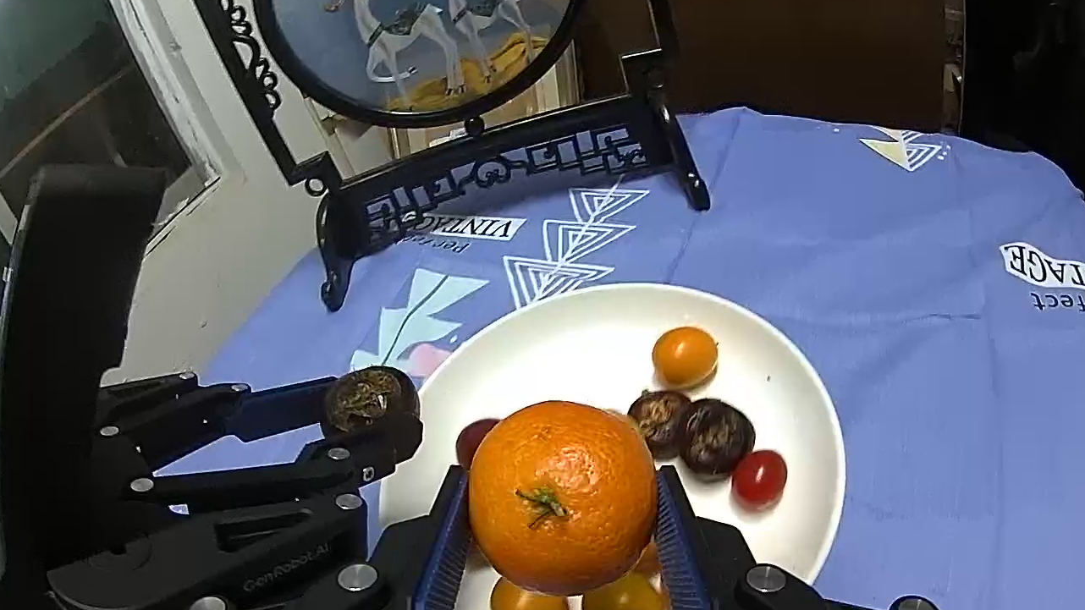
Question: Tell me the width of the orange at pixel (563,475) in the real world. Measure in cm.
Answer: 3.9 centimetres.

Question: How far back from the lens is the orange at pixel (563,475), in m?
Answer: 0.099 metres.

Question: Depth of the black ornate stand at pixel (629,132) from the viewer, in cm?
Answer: 47.2 centimetres.

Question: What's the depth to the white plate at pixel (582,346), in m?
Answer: 0.347 metres.

